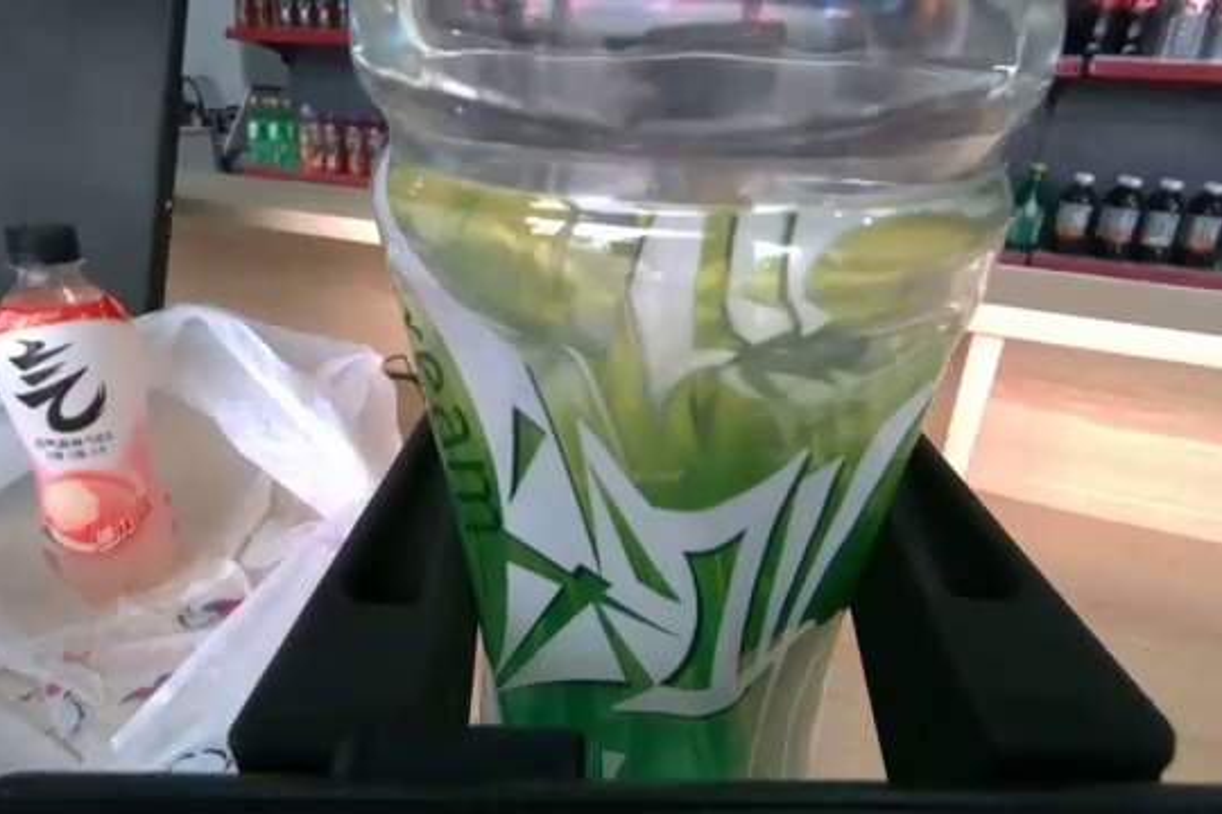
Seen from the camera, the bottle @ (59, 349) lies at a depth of 0.363 metres.
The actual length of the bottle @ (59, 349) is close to 0.204 metres.
